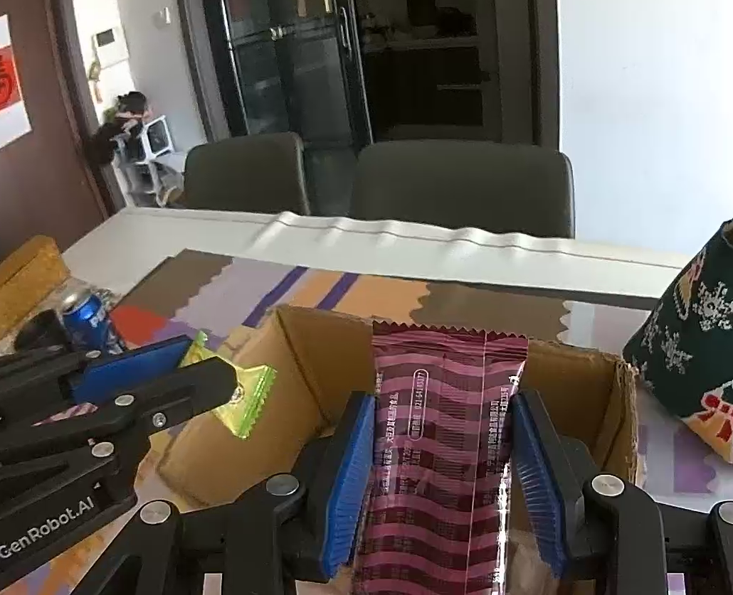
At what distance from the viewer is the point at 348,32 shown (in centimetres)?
135.8

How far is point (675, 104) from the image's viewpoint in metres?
0.910

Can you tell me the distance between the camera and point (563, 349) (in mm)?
221

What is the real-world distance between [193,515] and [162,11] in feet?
7.286

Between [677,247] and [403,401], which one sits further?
[677,247]

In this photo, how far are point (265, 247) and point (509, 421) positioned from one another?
655 millimetres

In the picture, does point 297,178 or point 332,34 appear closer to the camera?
point 297,178

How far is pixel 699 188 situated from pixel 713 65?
39.2 centimetres

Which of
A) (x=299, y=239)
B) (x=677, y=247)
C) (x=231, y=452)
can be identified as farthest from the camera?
(x=677, y=247)

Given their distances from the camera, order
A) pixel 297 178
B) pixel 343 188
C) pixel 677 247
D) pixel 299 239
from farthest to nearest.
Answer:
pixel 343 188, pixel 677 247, pixel 297 178, pixel 299 239

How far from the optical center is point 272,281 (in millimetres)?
624

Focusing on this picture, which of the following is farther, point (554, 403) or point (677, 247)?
point (677, 247)

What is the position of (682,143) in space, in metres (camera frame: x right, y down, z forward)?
(0.894, -0.450, 0.967)

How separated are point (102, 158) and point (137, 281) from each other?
169.8 centimetres

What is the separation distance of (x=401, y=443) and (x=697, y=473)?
0.316 metres

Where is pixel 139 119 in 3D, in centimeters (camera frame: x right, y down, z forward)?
(-116.2, -85.2, 184.3)

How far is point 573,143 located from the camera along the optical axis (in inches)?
45.12

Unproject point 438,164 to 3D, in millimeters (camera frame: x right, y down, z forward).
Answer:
(110, -210, 662)

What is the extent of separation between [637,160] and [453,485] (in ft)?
4.330

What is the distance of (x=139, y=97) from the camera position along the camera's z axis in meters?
1.854

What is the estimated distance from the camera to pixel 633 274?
48.5cm

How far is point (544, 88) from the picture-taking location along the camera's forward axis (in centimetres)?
108.4

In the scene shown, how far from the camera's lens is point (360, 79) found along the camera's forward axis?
1466mm
